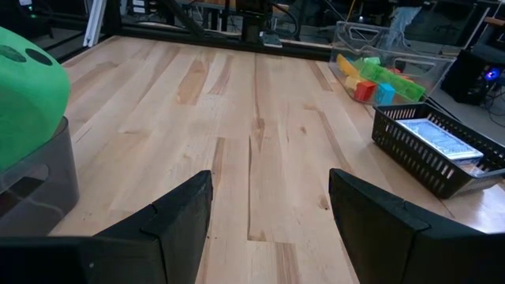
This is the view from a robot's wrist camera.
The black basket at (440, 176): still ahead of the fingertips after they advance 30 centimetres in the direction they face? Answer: no
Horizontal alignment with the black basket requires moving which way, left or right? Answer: The side of the gripper that the black basket is on is the right.
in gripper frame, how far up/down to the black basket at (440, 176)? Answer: In the gripper's own frame, the vertical correction needed to align with the black basket at (440, 176) is 9.2 centimetres down.
